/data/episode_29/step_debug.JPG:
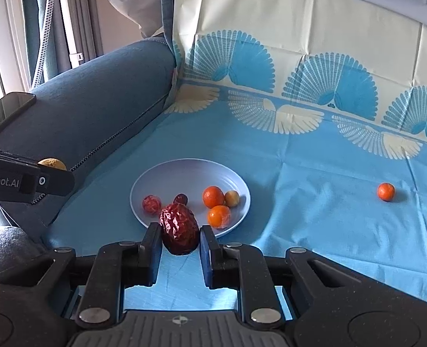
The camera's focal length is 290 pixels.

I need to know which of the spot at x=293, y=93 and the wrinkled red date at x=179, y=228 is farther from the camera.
Between the spot at x=293, y=93 and the wrinkled red date at x=179, y=228, the more distant from the lens is the spot at x=293, y=93.
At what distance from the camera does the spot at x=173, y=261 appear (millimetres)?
The spot at x=173, y=261 has a depth from the camera of 391 millimeters.
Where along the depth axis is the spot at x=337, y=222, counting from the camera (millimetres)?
From where the picture was taken, the spot at x=337, y=222 is about 455 millimeters away.
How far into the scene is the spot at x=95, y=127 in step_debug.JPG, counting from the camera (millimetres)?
The estimated depth of the spot at x=95, y=127 in step_debug.JPG from the camera is 524 millimeters.
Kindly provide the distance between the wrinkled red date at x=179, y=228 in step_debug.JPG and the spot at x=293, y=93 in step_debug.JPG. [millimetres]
The real-world distance between the wrinkled red date at x=179, y=228 in step_debug.JPG and the spot at x=293, y=93 in step_debug.JPG is approximately 704 millimeters.
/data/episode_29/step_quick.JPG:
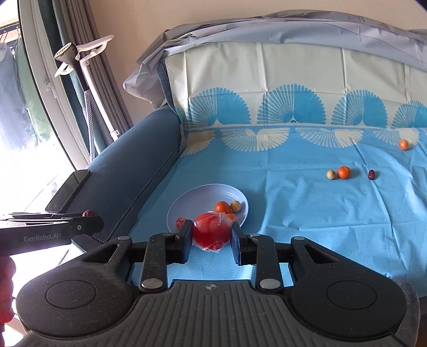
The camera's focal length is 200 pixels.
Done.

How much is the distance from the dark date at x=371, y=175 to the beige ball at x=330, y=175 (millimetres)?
The straight-line distance between the dark date at x=371, y=175 and the beige ball at x=330, y=175 is 128 millimeters.
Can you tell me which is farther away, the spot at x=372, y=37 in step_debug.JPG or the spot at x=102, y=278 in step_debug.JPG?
Depth comparison of the spot at x=372, y=37 in step_debug.JPG and the spot at x=102, y=278 in step_debug.JPG: the farther is the spot at x=372, y=37 in step_debug.JPG.
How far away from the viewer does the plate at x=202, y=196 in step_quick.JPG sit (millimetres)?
The plate at x=202, y=196 in step_quick.JPG has a depth from the camera of 523 millimeters.
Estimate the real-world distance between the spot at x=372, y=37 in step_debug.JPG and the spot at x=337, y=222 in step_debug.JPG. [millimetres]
The Euclidean distance from the spot at x=372, y=37 in step_debug.JPG to the spot at x=337, y=222 in step_debug.JPG measures 505 millimeters.
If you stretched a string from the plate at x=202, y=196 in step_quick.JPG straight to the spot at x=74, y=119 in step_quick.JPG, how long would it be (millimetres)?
Straight-line distance, the plate at x=202, y=196 in step_quick.JPG to the spot at x=74, y=119 in step_quick.JPG: 970 millimeters.
